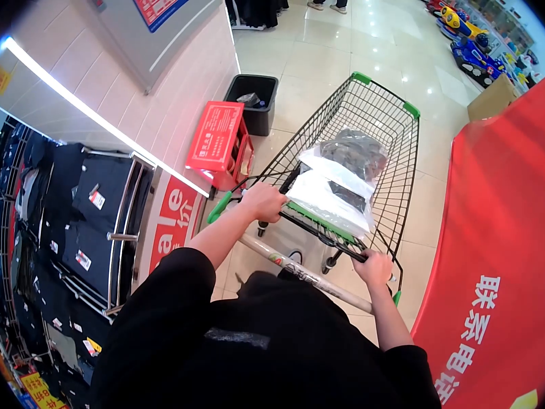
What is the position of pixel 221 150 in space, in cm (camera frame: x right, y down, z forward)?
(-22.5, -23.8, 89.4)

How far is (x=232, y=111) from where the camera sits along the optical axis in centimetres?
92.8

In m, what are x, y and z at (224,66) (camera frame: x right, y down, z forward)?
(-0.278, -0.783, 0.978)

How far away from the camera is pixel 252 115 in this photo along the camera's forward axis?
1267mm

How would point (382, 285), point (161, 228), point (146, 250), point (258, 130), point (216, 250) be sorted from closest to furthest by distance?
point (216, 250)
point (382, 285)
point (146, 250)
point (161, 228)
point (258, 130)

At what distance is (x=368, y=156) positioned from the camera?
82.1 cm

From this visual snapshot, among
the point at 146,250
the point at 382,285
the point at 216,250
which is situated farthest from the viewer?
the point at 146,250

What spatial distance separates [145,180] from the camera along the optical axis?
0.689m

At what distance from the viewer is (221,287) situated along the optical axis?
1279 mm

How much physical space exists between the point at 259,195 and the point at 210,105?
687 mm

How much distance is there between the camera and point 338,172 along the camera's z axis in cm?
81.3

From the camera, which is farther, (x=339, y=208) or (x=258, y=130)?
(x=258, y=130)

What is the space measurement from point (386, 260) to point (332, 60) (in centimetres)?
184.8

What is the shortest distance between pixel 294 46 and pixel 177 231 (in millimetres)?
1790

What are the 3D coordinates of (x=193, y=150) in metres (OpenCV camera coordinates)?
(-0.361, -0.247, 0.896)

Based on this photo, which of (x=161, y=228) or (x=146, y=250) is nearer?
(x=146, y=250)

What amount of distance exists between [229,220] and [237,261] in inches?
37.38

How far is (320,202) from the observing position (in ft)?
2.528

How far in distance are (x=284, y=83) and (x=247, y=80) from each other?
1.520 ft

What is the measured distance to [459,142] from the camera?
4.093 ft

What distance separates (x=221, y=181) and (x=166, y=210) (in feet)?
1.783

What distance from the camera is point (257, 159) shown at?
1412 mm

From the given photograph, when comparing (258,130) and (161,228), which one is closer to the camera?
(161,228)
